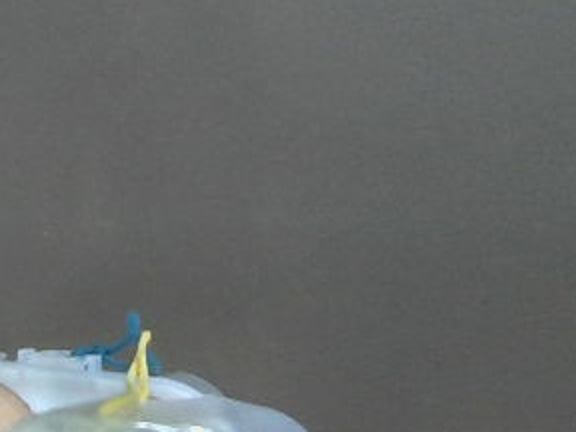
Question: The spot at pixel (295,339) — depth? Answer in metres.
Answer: ~0.277 m

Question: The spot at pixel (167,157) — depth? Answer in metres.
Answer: ~0.282 m

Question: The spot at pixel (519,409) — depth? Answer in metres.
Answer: ~0.274 m

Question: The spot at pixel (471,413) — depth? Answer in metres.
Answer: ~0.274 m

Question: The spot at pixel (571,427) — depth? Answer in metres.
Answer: ~0.273 m

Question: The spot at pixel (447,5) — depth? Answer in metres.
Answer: ~0.281 m

